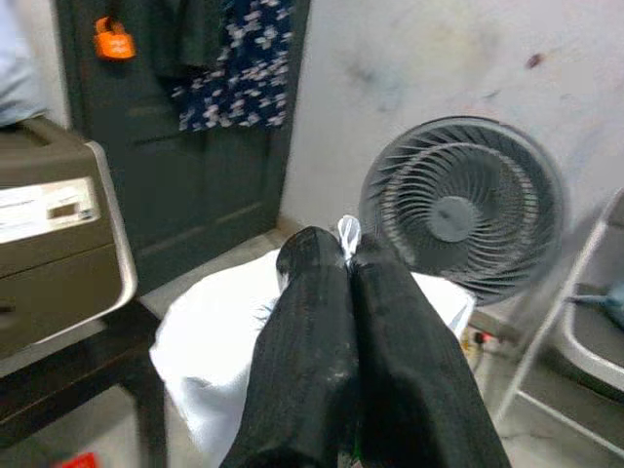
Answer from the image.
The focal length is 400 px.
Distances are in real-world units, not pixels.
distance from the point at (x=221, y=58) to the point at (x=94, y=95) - 33.9 cm
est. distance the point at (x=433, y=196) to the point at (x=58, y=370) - 53.2 cm
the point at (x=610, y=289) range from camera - 91.2 cm
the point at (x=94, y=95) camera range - 86.2 cm
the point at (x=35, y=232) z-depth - 39.9 cm
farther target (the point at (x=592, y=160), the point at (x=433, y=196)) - the point at (x=592, y=160)
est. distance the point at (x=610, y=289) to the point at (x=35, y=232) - 110.7 cm
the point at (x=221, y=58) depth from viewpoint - 104.4 cm
